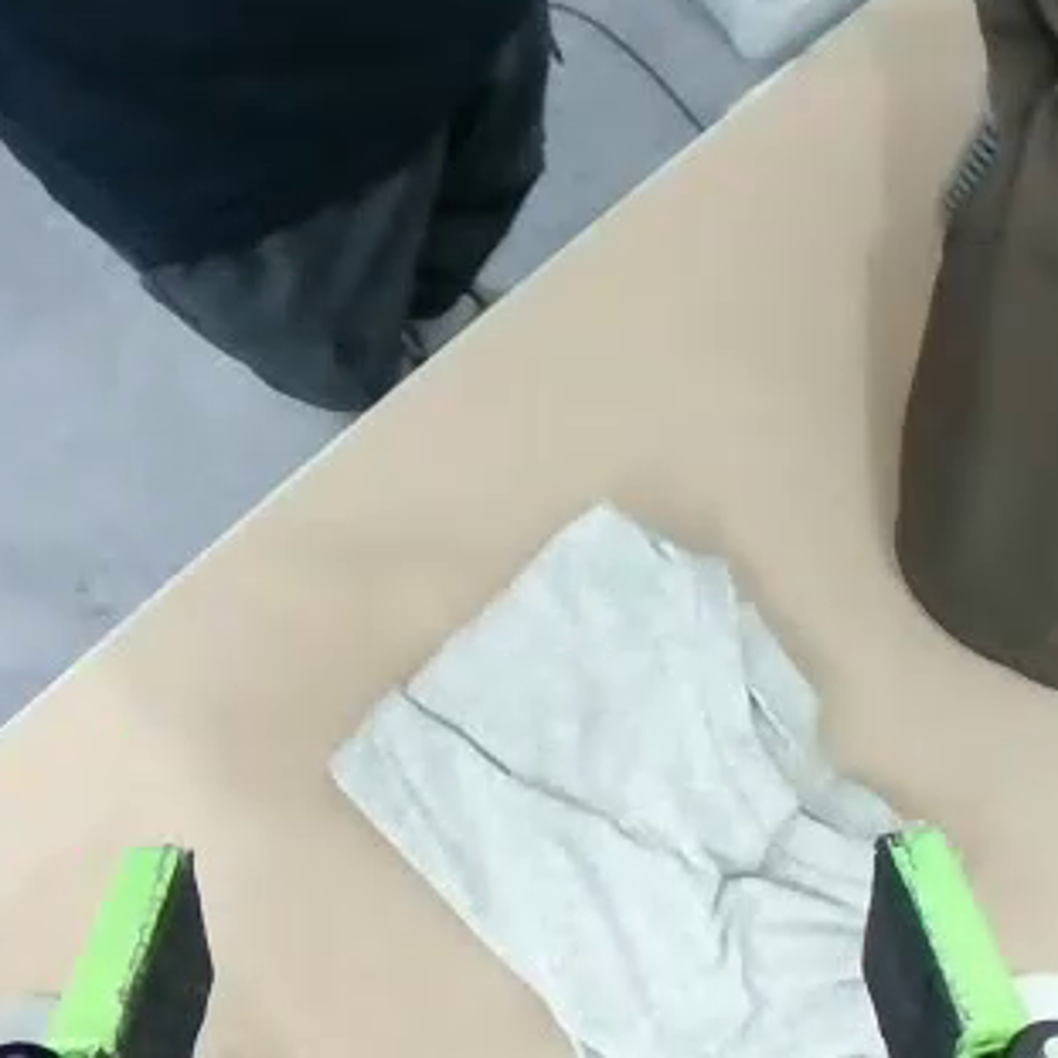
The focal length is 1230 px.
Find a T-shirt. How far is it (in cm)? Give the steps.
Location: (610, 841)
Endpoints: (546, 1004), (850, 779)
Size in pixels = sqrt((850 - 546)^2 + (1004 - 779)^2) = 378 px
True size ≈ 16.4 cm
Distance = focal length * true size / size in pixels = 1230 * 16.4 / 378 = 53.4 cm
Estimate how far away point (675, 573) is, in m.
0.52
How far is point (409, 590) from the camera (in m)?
0.54
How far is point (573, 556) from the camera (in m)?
0.51
